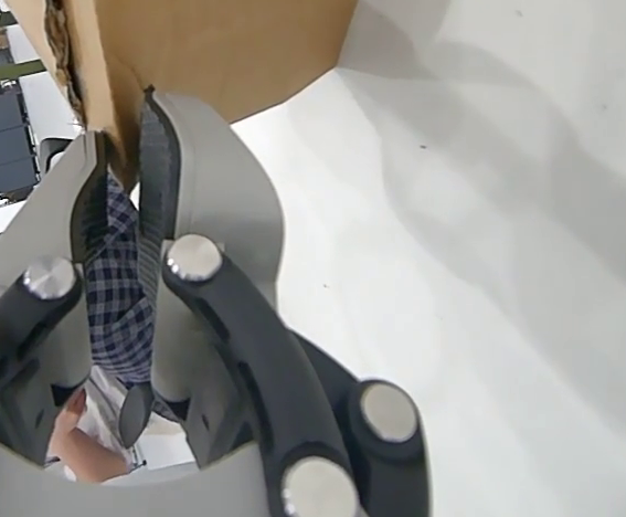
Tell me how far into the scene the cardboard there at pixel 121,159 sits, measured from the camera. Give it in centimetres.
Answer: About 11.5 cm
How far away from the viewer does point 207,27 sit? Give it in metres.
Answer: About 0.102 m
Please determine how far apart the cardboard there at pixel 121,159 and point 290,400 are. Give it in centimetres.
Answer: About 7.0 cm
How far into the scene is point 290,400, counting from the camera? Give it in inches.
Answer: About 2.9 in
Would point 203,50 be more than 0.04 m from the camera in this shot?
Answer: Yep
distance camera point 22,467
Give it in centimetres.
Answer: About 6.1 cm
